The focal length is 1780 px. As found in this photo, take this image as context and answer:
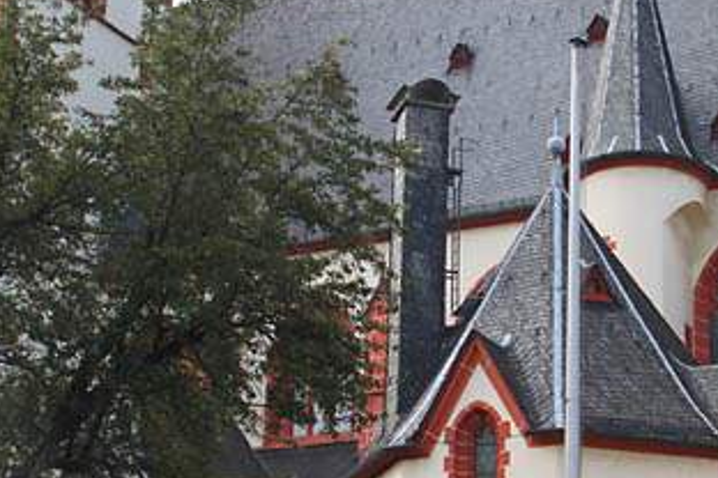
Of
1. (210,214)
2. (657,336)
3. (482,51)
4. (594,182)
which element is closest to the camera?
(210,214)

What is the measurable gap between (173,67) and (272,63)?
59.2 feet

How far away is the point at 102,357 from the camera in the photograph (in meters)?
19.7

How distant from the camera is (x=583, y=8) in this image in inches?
1346

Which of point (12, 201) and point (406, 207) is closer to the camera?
point (12, 201)

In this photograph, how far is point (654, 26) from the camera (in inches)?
1186

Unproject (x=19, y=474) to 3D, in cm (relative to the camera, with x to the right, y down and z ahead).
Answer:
(-364, 254, 1942)

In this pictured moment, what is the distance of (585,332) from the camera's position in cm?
2297

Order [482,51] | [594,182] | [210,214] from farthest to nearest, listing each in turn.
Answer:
1. [482,51]
2. [594,182]
3. [210,214]

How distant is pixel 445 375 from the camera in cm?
2240

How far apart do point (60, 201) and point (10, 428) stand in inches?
104

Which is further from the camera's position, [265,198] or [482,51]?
[482,51]

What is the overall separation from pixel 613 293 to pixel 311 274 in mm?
5202

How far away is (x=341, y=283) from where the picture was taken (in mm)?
21290

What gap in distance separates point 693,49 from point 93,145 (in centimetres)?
1535

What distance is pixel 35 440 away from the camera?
20.3 meters

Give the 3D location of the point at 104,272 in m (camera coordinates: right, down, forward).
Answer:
(-2.77, 0.37, 19.78)

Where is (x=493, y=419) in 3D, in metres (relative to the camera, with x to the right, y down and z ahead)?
(1.67, 2.24, 21.99)

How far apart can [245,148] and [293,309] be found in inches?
75.4

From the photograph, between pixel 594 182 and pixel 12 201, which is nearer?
pixel 12 201

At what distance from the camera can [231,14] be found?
2095cm

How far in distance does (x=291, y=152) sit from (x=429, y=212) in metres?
6.69

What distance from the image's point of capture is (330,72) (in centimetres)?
2105
